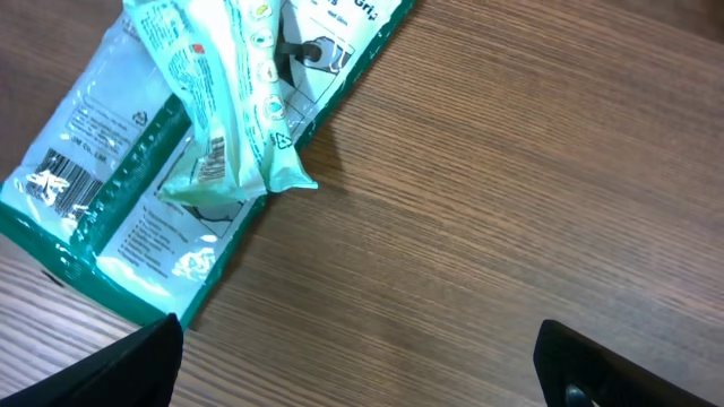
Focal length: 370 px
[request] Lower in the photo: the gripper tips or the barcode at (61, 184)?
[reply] The gripper tips are lower in the photo.
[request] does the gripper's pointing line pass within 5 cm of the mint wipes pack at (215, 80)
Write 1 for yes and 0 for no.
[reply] 0
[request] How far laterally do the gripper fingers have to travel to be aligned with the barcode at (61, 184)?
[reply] 17.4 cm left.
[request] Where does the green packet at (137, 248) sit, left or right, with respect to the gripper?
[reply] From what I can see, left.
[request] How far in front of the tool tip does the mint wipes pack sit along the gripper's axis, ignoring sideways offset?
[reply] Around 12.4 cm forward.
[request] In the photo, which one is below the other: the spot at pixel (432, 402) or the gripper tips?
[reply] In the photo, the spot at pixel (432, 402) is below the gripper tips.
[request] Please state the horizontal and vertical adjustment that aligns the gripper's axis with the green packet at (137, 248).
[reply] It's 13.1 cm left and 4.2 cm down in the gripper's frame.
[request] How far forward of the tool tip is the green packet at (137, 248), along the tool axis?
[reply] About 11.1 cm, forward only.
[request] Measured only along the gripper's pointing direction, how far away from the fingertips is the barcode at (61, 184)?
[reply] That'd be 12.4 cm.
